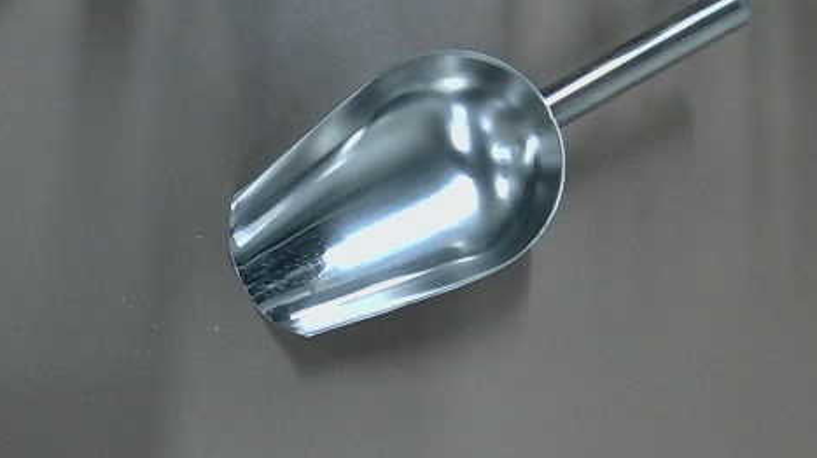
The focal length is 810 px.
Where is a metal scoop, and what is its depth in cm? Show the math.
Position in the image: (427, 184)
Opposite edges: (458, 51), (534, 241)
Size in pixels = sqrt((534 - 458)**2 + (241 - 51)**2) = 205 px
Physical size ~ 8.6 cm
Depth = focal length * physical size / size in pixels = 810 * 8.6 / 205 = 34.0 cm
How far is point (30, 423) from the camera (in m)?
0.356
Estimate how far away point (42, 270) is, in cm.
36.3
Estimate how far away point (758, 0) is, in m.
0.391
